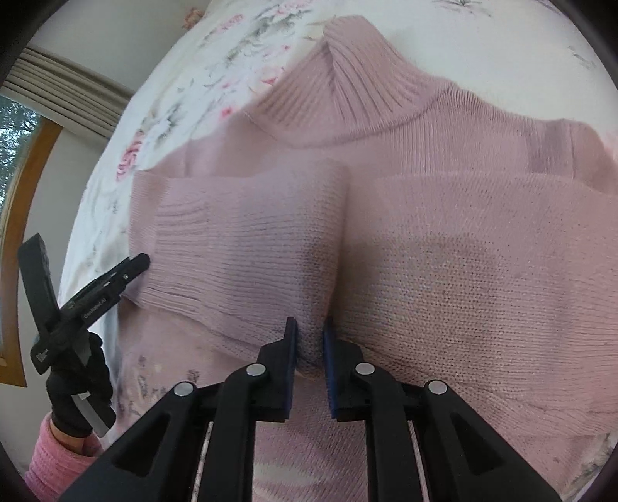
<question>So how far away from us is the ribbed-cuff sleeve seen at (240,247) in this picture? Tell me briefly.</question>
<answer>I'd estimate 139mm.</answer>
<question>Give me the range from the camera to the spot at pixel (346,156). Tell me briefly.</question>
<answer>The spot at pixel (346,156) sits about 135mm away.</answer>
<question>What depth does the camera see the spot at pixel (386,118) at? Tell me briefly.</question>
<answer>123mm, roughly.</answer>
